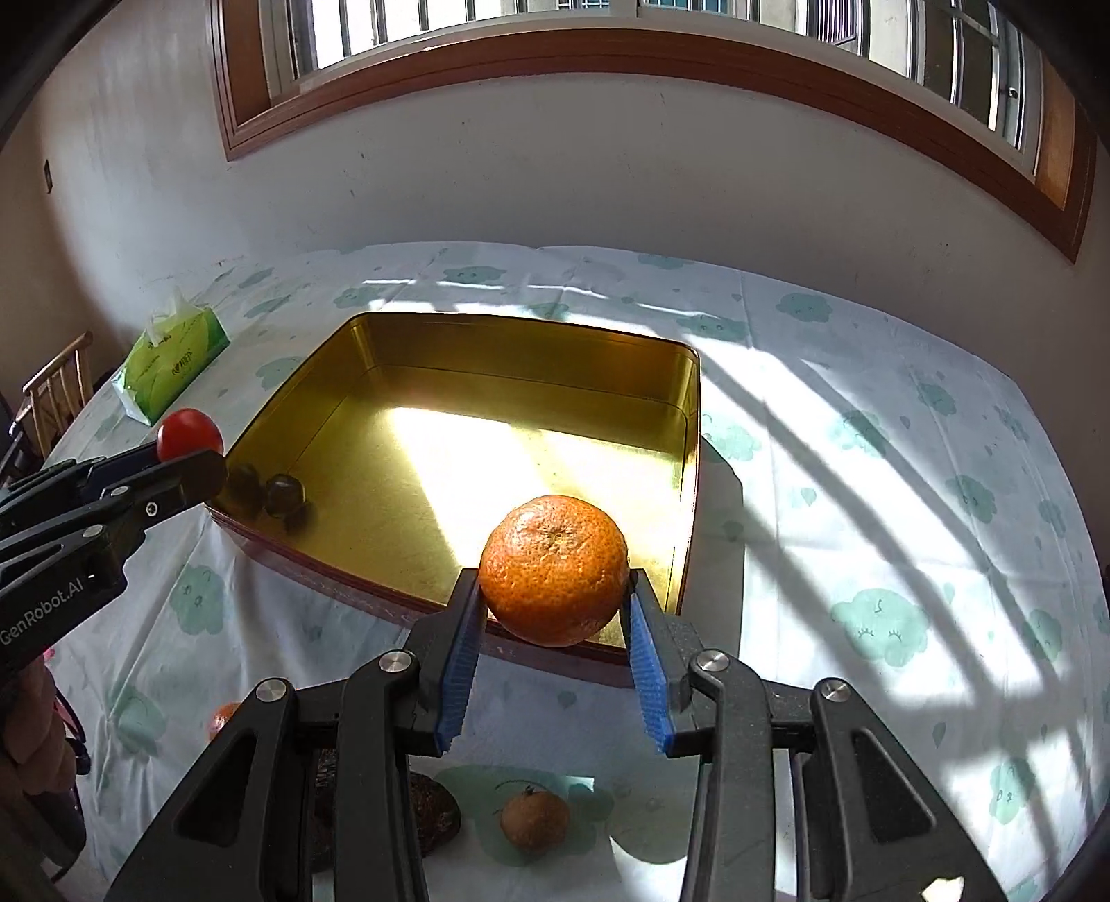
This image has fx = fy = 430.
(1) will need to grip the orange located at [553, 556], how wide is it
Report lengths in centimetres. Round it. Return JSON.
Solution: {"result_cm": 4}
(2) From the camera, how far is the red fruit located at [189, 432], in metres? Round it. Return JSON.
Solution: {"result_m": 0.12}
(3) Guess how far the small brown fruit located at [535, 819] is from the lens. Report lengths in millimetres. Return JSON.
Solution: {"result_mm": 110}
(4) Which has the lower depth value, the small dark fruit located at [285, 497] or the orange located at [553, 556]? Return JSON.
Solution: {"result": "orange"}
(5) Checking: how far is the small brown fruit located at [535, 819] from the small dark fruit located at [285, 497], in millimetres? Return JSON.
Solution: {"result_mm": 205}
